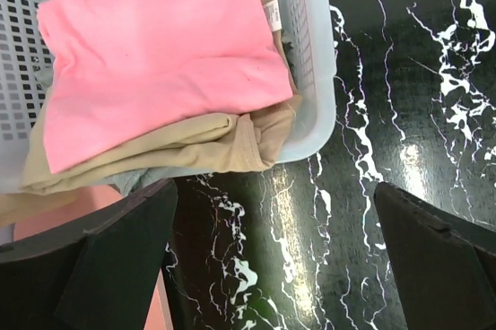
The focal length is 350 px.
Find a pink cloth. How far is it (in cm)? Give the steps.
Pixel: (162, 45)
Opposite edges: (54, 81), (265, 15)
Apparent size = √((265 - 54)² + (81 - 15)²) = 221 px
Real size ≈ 21.6 cm
Distance from the camera = focal length · real size / apparent size = 350 · 21.6 / 221 = 34.2 cm
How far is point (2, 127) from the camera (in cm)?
35.0
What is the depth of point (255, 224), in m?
0.397
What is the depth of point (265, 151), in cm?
27.3
